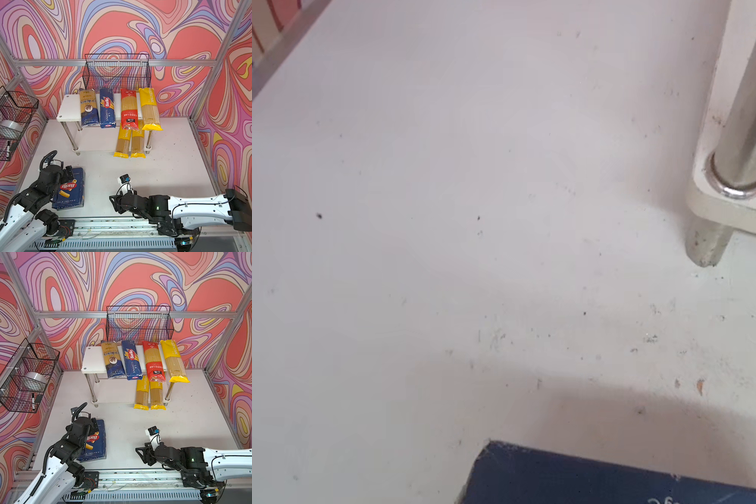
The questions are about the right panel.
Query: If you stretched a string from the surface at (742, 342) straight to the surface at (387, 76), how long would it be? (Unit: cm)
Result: Approximately 28.0 centimetres.
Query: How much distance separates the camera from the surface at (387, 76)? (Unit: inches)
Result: Roughly 14.9 inches from the viewpoint.
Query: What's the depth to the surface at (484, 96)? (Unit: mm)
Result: The surface at (484, 96) sits about 365 millimetres away.
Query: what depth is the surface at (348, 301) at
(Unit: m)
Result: 0.295 metres from the camera.
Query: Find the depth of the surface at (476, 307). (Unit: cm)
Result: About 28.5 centimetres.
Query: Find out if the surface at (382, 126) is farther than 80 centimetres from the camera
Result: No.
